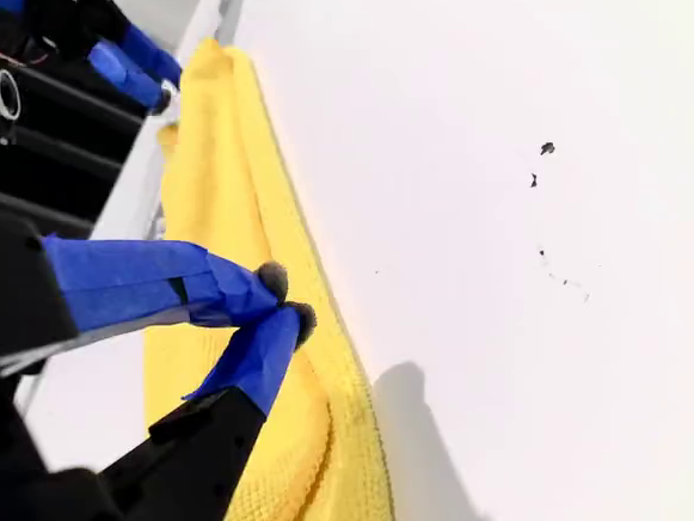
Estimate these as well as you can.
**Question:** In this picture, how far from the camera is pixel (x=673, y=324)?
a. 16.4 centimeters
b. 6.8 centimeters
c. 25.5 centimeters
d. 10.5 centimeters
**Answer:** d

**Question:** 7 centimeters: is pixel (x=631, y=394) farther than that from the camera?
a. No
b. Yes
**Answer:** b

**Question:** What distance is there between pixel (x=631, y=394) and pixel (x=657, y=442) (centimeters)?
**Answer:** 1.0 centimeters

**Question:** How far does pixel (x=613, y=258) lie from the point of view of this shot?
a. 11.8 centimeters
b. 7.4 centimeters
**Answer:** a

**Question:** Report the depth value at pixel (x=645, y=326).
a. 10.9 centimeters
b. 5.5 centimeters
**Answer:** a

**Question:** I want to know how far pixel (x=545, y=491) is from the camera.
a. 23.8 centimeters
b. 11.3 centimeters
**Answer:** b

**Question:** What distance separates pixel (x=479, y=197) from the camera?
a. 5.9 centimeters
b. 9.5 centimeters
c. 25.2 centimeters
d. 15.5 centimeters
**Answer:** d

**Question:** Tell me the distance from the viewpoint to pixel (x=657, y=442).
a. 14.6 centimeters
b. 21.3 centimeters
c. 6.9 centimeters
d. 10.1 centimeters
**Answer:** d

